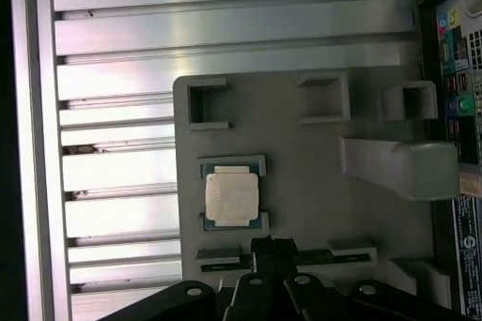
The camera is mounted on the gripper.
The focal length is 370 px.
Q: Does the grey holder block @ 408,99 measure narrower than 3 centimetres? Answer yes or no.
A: No
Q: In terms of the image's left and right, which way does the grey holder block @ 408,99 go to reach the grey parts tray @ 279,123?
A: left
